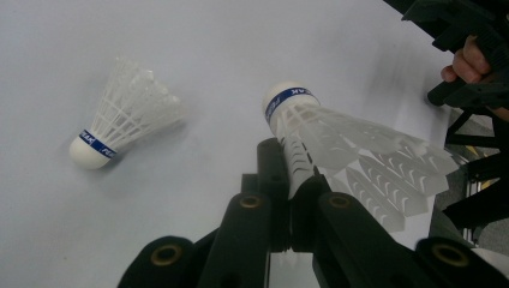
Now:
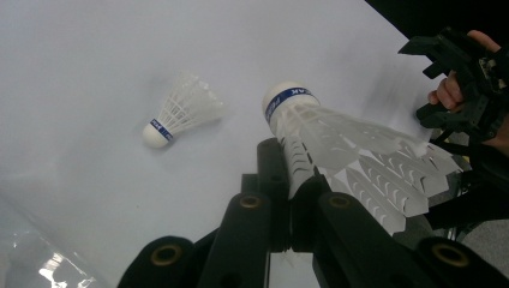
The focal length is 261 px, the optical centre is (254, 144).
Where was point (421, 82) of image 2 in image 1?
[428, 60]
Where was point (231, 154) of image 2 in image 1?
[201, 167]
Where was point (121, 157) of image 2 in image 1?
[41, 188]
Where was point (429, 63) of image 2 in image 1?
[431, 40]
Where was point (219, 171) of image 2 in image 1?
[186, 192]
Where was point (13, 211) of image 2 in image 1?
out of view
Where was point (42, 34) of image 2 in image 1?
out of view
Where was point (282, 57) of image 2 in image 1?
[260, 42]
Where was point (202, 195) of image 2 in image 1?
[163, 228]
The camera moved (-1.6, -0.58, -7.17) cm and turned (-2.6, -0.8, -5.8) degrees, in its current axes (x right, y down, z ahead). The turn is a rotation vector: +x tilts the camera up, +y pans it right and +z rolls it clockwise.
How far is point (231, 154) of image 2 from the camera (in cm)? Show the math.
Match in image 1: (201, 167)
Lens distortion: small
With the camera's turn undone = (201, 167) rotated by (2.6, 0.8, 5.8) degrees = (203, 150)
Shift in x = 203 - 231 = -28 px
Pixels from centre = 203 - 254 = -51 px
Depth = (focal length * move right - pixels from centre * move ahead) / shift = (261 * (-1.6) - (-51) * (-7.17)) / (-28) = (-417.6 - 365.67) / (-28) = -783.27 / (-28) = 28.0 cm
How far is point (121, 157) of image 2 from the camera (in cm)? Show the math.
Match in image 1: (41, 188)
Lens distortion: small
With the camera's turn undone = (41, 188) rotated by (2.6, 0.8, 5.8) degrees = (45, 154)
Shift in x = 45 - 121 = -76 px
Pixels from centre = 45 - 254 = -209 px
Depth = (focal length * move right - pixels from centre * move ahead) / shift = (261 * (-1.6) - (-209) * (-7.17)) / (-76) = (-417.6 - 1498.53) / (-76) = -1916.13 / (-76) = 25.2 cm
